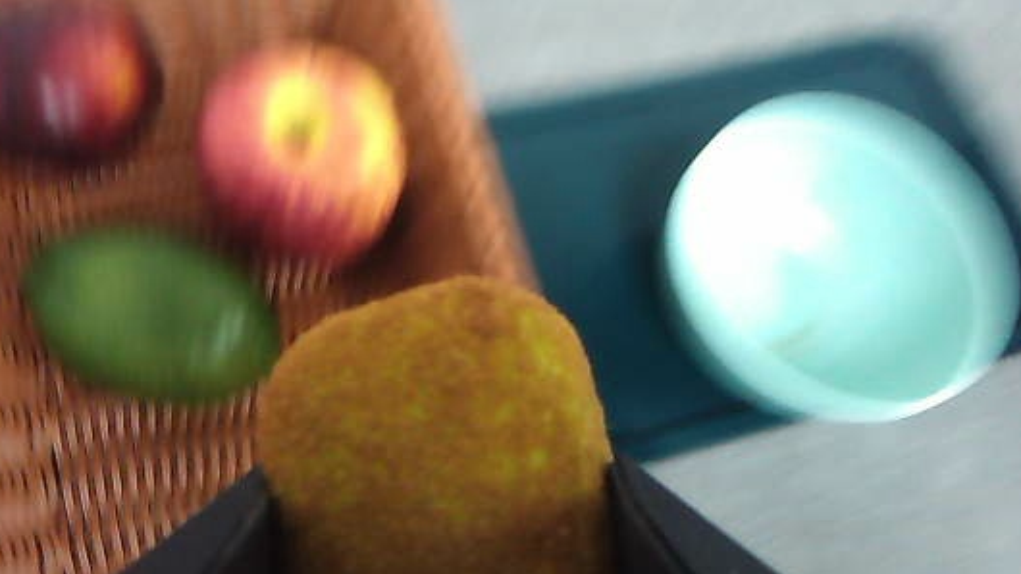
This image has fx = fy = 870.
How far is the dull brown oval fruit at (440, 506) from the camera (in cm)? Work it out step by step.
True size ≈ 4.0 cm
Edges: (280, 507), (606, 505)
Size in the image = √((606 − 280)² + (507 − 505)²) = 326 px
Depth = focal length × true size / size in the image = 870 × 4.0 / 326 = 10.7 cm
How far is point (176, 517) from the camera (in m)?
0.29
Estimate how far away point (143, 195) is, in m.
0.33
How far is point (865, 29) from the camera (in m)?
0.43
